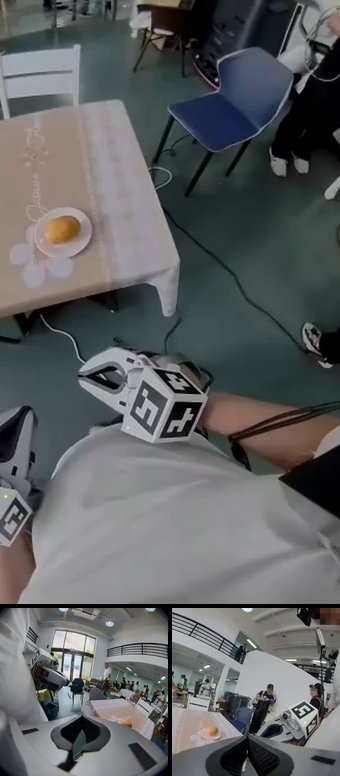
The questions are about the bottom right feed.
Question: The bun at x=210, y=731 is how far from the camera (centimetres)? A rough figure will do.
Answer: 40 cm.

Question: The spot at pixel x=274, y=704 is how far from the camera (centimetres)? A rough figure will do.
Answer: 261 cm.

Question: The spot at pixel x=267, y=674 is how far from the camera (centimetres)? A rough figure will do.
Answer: 315 cm.

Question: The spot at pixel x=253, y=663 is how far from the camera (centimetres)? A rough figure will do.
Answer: 382 cm.

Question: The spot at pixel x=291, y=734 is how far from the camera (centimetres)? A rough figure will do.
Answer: 17 cm.

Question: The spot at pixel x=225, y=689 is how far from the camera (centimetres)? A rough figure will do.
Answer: 687 cm.

